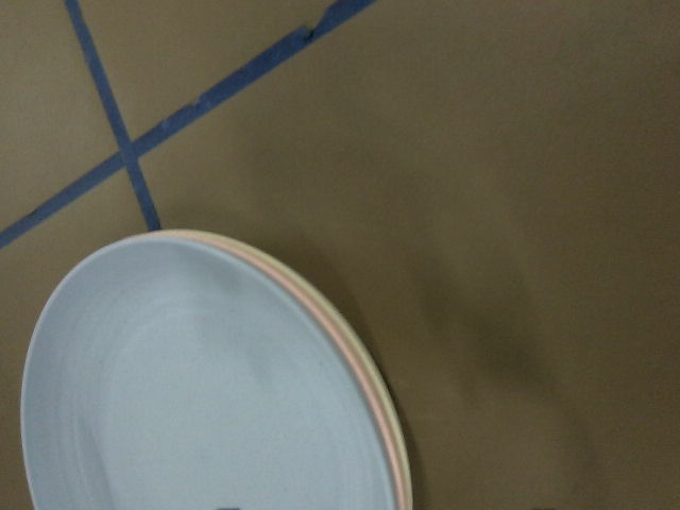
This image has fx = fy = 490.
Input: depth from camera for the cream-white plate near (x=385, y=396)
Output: 20 cm.
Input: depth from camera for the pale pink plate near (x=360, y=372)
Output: 20 cm.
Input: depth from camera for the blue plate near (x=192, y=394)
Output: 26 cm.
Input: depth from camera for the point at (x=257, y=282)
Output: 22 cm.
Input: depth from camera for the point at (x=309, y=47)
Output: 22 cm.
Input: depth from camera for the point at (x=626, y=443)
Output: 19 cm.
